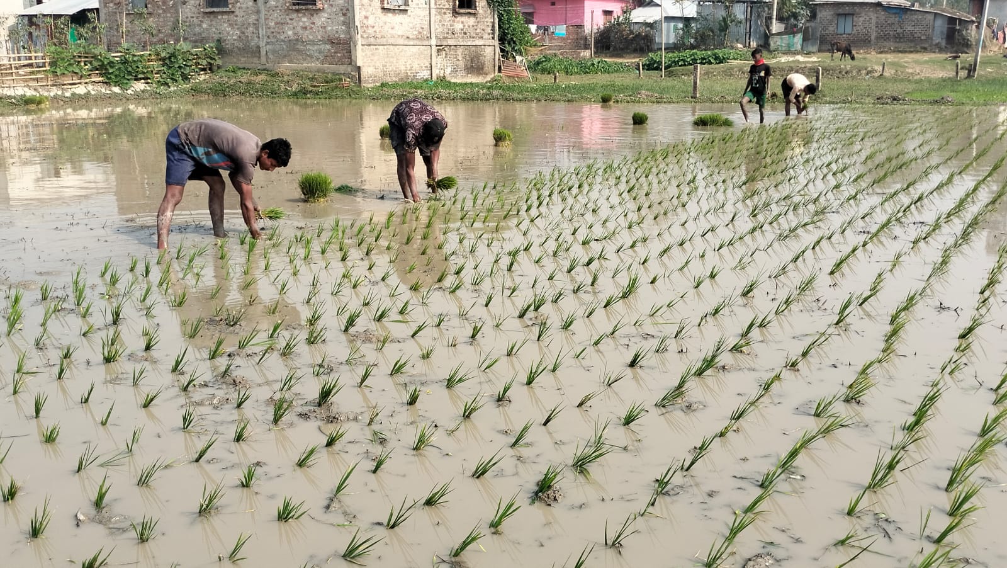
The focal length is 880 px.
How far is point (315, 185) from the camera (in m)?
8.375
